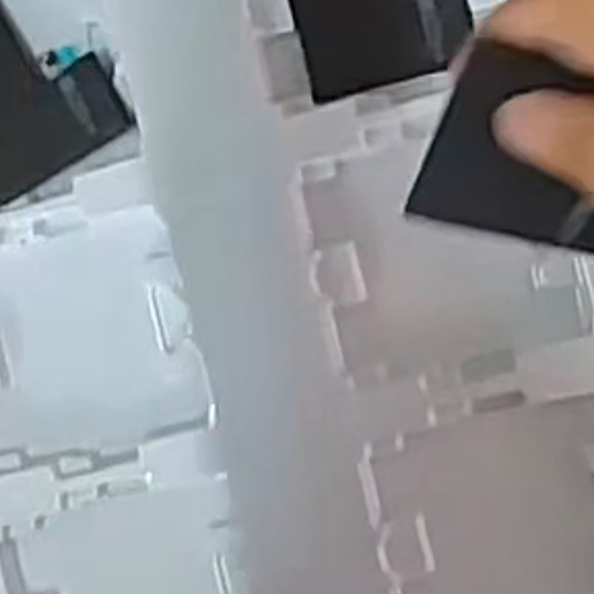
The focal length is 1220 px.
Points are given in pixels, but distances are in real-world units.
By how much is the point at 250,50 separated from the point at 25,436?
16.8 cm

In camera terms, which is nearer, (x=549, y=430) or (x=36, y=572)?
(x=549, y=430)

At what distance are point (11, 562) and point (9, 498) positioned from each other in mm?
25

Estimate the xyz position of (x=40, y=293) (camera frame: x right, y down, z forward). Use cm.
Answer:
(-9.5, -0.1, 46.4)

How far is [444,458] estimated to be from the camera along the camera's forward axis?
1.421 feet

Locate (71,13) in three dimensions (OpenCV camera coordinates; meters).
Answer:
(-0.082, -0.104, 0.446)

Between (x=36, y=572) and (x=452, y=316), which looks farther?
(x=36, y=572)

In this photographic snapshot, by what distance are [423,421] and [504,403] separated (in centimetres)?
2.9

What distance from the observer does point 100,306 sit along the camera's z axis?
18.06 inches

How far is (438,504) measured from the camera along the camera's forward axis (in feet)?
1.429

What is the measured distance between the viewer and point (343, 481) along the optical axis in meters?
0.437

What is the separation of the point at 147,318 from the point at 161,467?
54 mm

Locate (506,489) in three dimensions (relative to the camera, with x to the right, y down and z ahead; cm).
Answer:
(7.3, 6.7, 43.0)

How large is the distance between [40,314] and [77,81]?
8.8cm

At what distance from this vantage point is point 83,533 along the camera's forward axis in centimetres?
46.7

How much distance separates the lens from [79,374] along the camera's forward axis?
1.526 feet

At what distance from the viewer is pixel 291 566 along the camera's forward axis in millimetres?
441

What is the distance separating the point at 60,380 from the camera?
467mm

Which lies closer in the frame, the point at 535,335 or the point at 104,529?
the point at 535,335

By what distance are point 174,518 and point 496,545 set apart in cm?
12.0

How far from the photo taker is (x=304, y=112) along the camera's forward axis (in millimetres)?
433
